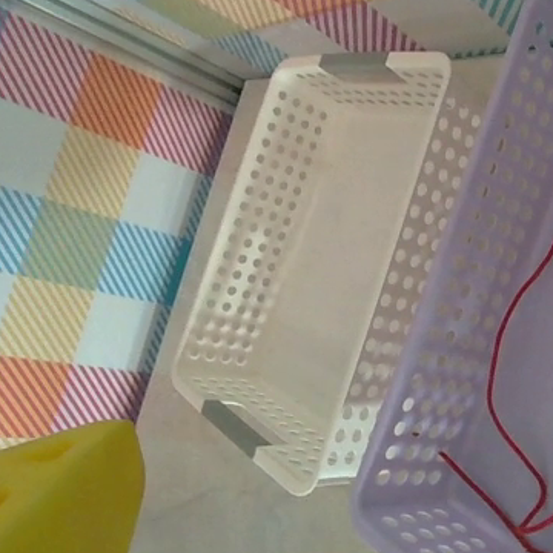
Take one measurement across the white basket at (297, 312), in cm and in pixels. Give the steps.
Real size ≈ 29.3 cm
Edges: (244, 448), (383, 56)
Size in the image = √((383 − 244)² + (448 − 56)²) = 416 px
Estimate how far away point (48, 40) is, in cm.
64.6
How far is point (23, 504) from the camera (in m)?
0.07
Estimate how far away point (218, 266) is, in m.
0.52
